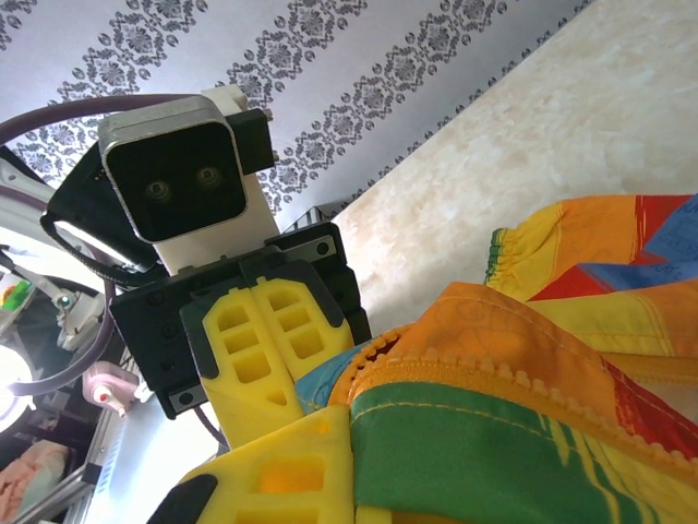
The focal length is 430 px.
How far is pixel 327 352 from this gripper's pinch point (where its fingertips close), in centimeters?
4.4

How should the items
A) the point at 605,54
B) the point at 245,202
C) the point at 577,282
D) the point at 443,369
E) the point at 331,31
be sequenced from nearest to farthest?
the point at 443,369, the point at 245,202, the point at 577,282, the point at 605,54, the point at 331,31

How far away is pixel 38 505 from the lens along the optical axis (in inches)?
28.56

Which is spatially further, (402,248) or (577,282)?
(402,248)

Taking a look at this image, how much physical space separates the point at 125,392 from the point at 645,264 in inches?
30.37

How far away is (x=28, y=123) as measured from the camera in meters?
0.199

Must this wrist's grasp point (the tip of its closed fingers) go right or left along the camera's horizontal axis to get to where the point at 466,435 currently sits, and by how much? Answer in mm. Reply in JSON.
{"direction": "right", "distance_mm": 17}

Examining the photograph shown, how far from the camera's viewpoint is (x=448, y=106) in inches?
25.80

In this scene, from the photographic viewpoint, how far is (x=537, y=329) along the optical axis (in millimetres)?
98

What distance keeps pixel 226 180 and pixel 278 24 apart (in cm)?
49.7

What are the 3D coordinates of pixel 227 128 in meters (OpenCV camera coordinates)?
(-0.041, -0.047, 0.144)

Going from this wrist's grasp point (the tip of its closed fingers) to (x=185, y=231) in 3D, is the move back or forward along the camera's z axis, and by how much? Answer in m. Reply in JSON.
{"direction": "forward", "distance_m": 0.069}

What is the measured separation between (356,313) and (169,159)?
0.107m

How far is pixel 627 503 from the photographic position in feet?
0.202

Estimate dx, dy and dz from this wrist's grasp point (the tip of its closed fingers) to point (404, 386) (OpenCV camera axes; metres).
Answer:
(0.009, -0.014, -0.017)

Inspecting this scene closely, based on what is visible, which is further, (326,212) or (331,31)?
(326,212)

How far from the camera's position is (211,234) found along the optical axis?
6.83 inches

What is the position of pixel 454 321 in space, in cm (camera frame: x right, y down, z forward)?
(2.3, 1.2, 9.4)

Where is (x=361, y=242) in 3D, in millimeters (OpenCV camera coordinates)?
(16, -31, 563)

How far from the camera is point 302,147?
2.174 feet

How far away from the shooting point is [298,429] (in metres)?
0.078

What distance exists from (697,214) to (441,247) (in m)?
0.221

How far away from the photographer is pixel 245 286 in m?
0.163

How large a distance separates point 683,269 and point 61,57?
27.38 inches

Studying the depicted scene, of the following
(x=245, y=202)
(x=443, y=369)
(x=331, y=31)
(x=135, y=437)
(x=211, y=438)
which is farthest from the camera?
(x=135, y=437)

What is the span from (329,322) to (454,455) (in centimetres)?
8.6

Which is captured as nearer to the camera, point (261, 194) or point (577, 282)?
point (261, 194)
